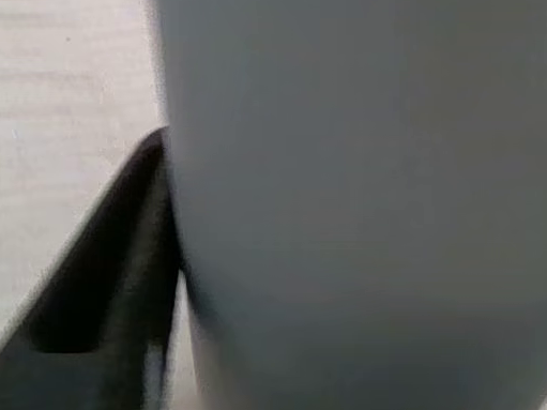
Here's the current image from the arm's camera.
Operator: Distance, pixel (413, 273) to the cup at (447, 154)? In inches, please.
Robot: It's about 0.6 in.
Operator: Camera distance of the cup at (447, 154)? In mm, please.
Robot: Roughly 60 mm from the viewpoint.
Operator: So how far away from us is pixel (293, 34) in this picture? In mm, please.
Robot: 59 mm from the camera.
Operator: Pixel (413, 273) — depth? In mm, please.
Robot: Estimated at 71 mm.
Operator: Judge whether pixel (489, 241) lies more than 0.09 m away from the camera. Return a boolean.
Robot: false
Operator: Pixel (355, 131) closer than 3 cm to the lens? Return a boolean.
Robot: false
